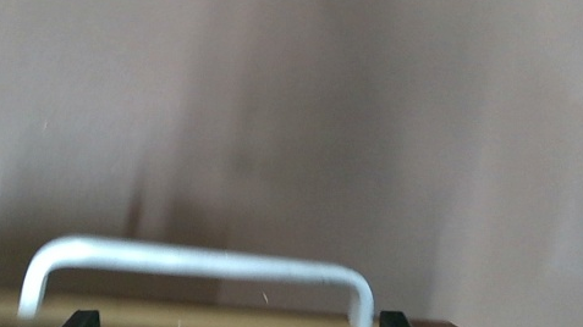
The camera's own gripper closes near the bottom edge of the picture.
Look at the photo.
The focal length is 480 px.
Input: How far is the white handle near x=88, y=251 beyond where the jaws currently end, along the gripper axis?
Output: 0.092 metres
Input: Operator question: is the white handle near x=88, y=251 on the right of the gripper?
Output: no
